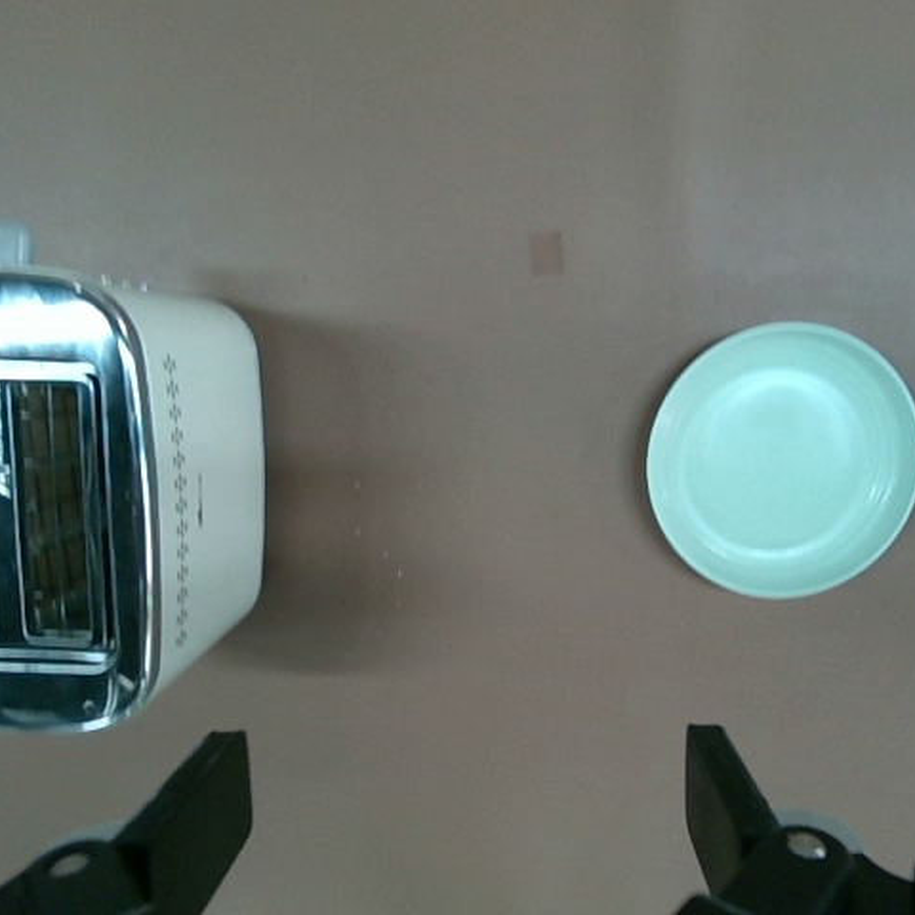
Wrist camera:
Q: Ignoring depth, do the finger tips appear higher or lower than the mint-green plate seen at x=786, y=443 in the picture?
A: In the picture, the finger tips appear lower than the mint-green plate seen at x=786, y=443.
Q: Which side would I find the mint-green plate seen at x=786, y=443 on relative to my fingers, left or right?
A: Relative to my fingers, the mint-green plate seen at x=786, y=443 is on my right.
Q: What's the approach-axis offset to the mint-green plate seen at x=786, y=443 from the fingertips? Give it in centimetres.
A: Along where the gripper points, the separation between its tips and the mint-green plate seen at x=786, y=443 is 38.6 centimetres.
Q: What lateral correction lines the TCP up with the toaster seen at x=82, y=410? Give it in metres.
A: The TCP must translate sideways to align with the toaster seen at x=82, y=410, by 0.211 metres to the left.
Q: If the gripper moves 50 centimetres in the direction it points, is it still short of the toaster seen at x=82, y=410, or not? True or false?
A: False
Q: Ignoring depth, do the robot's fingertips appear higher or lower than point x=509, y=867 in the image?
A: In the image, the robot's fingertips appear higher than point x=509, y=867.
